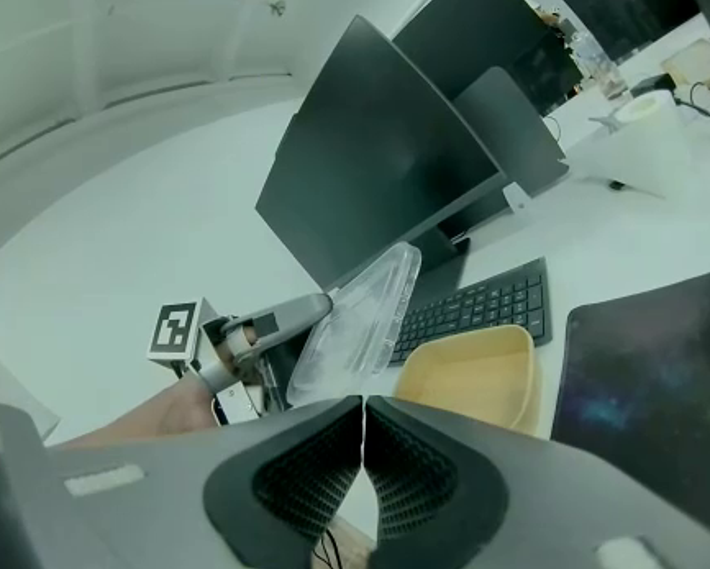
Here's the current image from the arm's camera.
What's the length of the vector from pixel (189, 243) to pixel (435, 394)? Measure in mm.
About 1788 mm apart.

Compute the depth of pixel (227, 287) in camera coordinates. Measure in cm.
Its depth is about 155.7 cm.

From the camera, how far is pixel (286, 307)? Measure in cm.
Around 22.8 cm.

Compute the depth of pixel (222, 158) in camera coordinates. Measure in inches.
The camera is 72.3 in from pixel (222, 158).

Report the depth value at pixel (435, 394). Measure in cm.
Close to 27.6 cm.

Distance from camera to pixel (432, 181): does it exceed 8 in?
yep

